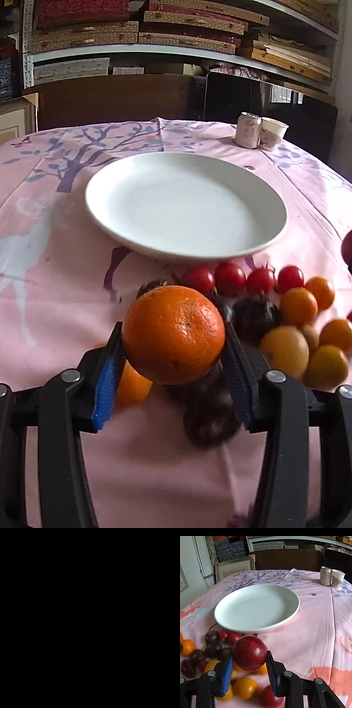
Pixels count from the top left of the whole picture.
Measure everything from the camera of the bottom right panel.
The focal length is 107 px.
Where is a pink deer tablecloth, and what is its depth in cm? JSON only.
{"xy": [335, 630], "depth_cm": 20.7}
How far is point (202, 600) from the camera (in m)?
0.485
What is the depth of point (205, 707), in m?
0.040
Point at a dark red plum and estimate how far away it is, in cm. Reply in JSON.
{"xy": [250, 652], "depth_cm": 9.4}
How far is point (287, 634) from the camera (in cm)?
23.8
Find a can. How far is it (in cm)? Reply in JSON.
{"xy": [325, 576], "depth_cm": 37.1}
